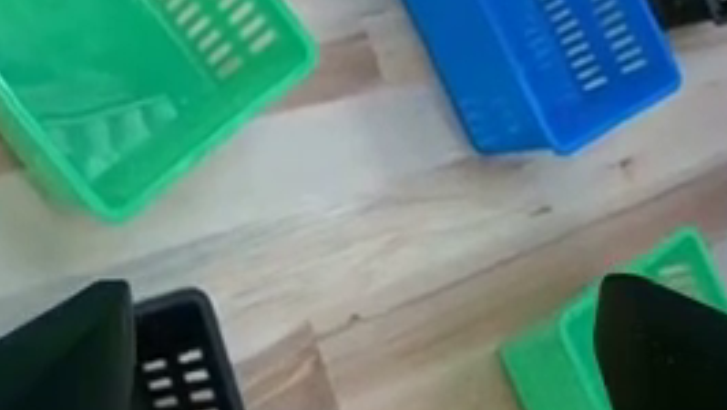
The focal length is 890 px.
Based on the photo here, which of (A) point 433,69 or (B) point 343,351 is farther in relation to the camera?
(A) point 433,69

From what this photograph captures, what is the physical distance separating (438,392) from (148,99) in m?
0.183

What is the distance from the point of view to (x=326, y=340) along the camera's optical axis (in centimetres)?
38.0

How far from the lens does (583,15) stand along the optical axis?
0.488 m

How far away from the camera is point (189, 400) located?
303 mm

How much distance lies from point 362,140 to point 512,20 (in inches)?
5.28

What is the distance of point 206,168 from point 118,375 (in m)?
0.272

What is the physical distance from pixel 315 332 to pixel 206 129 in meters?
0.108

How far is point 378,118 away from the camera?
42.4 centimetres

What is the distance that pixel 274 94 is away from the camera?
1.066 feet

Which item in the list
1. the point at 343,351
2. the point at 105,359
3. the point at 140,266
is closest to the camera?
the point at 105,359

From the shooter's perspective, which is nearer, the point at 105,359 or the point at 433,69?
the point at 105,359

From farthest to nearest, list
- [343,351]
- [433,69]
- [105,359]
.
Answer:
[433,69] → [343,351] → [105,359]

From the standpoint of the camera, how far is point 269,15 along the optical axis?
334 mm

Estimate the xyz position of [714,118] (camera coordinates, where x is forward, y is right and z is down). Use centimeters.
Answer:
(58.3, 22.1, -5.6)

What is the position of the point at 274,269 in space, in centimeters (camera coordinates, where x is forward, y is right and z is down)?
(37.2, -3.8, 2.7)

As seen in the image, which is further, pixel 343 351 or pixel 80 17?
pixel 343 351

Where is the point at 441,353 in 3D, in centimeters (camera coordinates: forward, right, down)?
(41.4, 3.4, 6.8)

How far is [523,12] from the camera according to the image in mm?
499

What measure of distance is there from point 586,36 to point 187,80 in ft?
0.767

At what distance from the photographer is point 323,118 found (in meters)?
0.405

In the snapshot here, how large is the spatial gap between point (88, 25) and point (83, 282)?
0.104 metres

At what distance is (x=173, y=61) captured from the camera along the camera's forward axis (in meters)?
0.365
